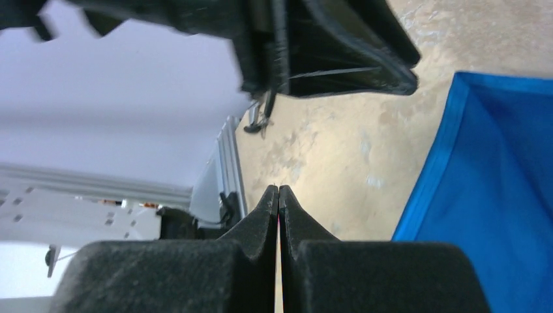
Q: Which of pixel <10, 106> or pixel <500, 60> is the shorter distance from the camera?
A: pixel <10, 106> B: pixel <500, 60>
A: B: pixel <500, 60>
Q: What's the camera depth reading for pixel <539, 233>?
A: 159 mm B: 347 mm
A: A: 159 mm
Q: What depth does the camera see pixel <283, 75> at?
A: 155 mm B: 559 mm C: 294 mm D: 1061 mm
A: A: 155 mm
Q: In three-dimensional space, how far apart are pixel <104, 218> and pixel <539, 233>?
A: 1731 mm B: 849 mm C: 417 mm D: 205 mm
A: C: 417 mm
